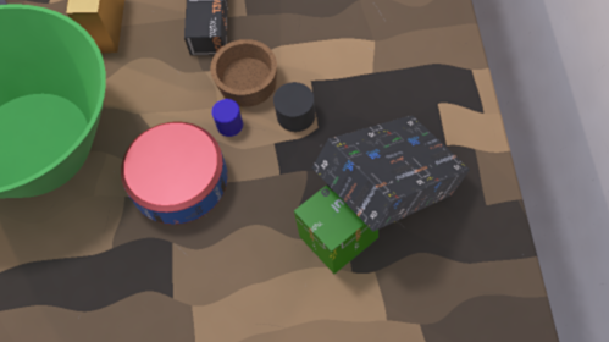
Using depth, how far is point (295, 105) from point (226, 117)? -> 6.2 cm
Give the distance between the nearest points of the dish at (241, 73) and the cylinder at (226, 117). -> 0.6 cm
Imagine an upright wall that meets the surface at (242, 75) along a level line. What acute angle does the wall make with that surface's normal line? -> 0°
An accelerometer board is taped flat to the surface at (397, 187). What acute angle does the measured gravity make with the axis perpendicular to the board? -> 37°
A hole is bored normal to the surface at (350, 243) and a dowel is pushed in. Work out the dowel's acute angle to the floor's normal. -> 89°
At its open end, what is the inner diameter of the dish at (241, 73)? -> 5.1 cm
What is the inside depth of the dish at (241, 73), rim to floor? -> 2.0 cm
